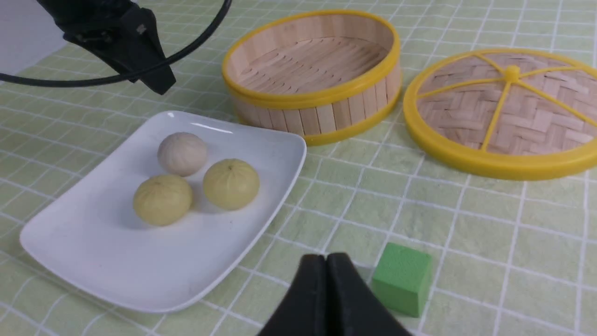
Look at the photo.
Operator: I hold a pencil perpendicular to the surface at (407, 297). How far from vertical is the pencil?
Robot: around 90 deg
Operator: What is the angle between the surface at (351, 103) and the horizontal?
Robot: around 90 deg
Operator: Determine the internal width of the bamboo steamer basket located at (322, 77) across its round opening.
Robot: around 8.7 inches
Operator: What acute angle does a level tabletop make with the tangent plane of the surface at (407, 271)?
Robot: around 1 deg
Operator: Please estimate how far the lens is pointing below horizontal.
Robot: around 40 deg
